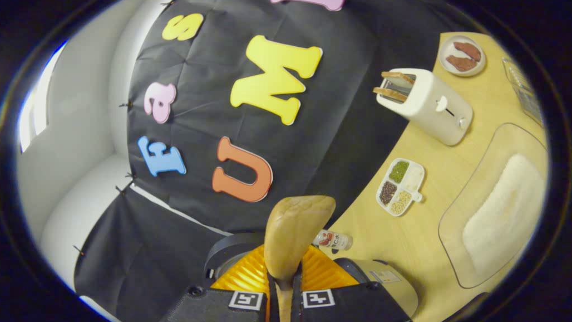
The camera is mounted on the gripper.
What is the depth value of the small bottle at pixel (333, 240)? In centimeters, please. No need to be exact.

49 cm.

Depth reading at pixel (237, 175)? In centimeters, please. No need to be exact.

79 cm.

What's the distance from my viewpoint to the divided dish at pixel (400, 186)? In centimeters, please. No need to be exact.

42 cm.

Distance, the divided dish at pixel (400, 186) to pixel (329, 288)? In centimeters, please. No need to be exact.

46 cm.

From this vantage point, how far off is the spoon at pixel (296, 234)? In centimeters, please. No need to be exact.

9 cm.

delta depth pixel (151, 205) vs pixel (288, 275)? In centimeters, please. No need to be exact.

90 cm.

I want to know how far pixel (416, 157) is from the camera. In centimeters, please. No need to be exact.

41 cm.

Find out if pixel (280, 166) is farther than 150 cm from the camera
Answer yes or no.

No.

